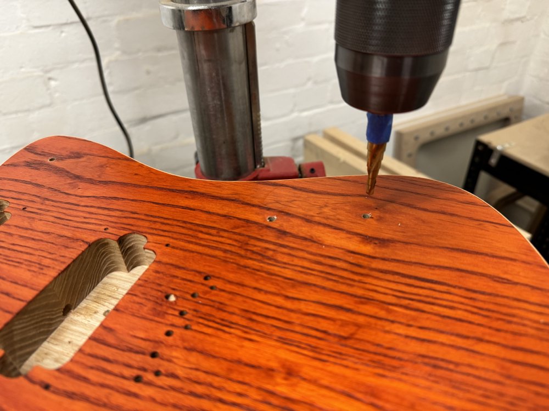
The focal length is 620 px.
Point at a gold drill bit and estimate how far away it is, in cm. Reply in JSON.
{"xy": [374, 164], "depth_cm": 29.2}
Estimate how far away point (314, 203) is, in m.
0.32
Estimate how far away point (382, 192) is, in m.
0.32
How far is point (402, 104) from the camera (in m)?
0.26
